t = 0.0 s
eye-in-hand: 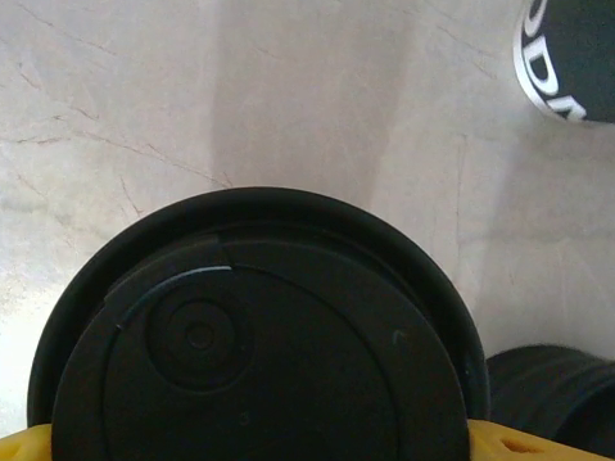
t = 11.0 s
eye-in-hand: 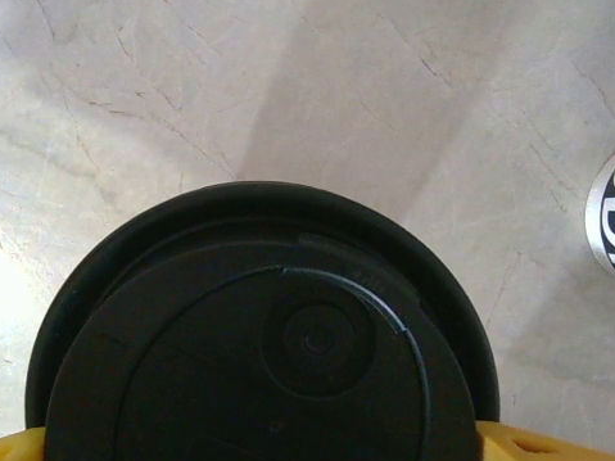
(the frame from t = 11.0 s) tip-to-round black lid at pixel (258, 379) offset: left: 0.0in / up: 0.8in / back: 0.1in
